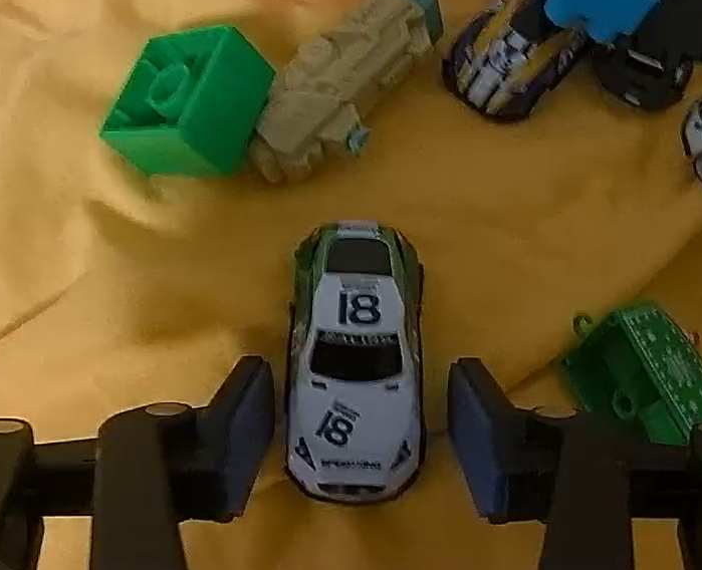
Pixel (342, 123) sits 17.6cm from the camera.
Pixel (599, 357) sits 16.0cm from the camera.
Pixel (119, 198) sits 17.6cm from the camera.
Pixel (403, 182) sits 18.7cm from the camera.
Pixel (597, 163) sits 19.3cm from the camera.
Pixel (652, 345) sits 14.9cm from the camera.
